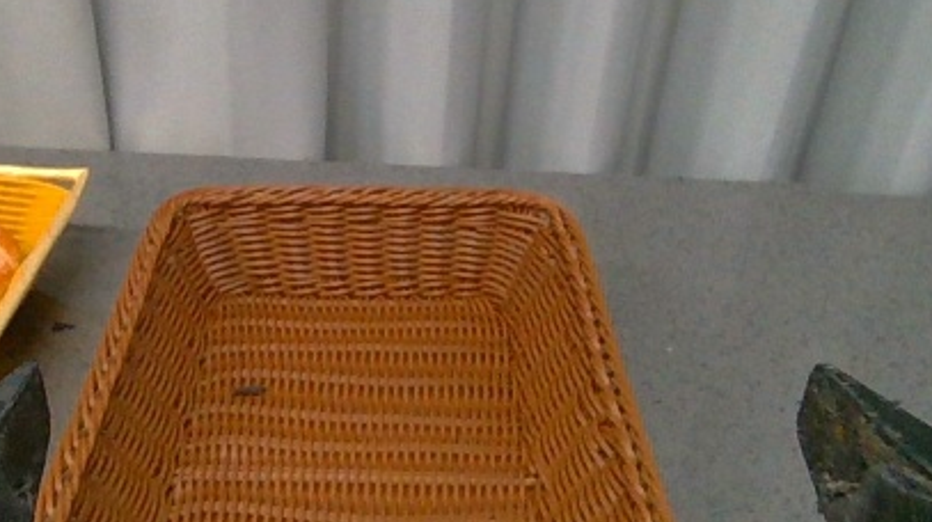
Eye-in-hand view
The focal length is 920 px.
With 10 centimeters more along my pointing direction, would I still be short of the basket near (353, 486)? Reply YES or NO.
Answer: YES
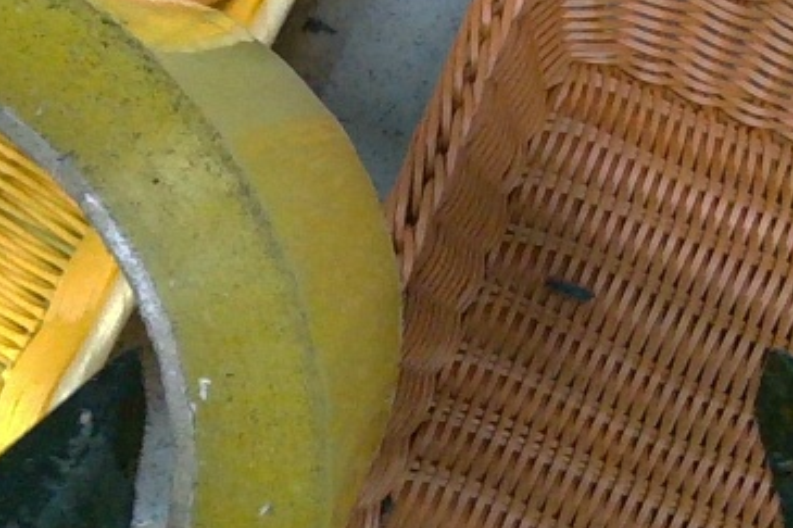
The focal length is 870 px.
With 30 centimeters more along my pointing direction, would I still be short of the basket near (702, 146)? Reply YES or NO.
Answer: NO
